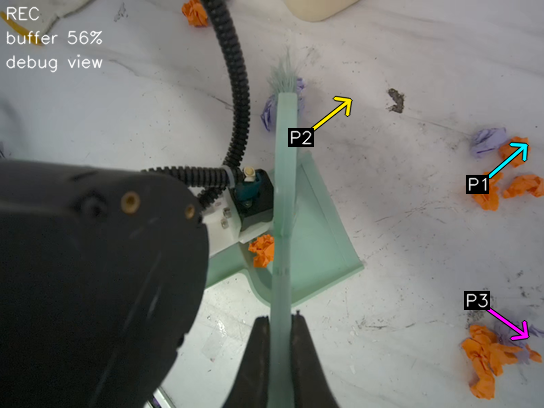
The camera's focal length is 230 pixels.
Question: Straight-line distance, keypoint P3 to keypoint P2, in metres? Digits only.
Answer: 0.326

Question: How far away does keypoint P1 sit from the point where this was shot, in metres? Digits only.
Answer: 0.256

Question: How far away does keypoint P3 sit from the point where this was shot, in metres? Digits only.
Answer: 0.257

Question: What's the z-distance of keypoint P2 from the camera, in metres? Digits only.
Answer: 0.290

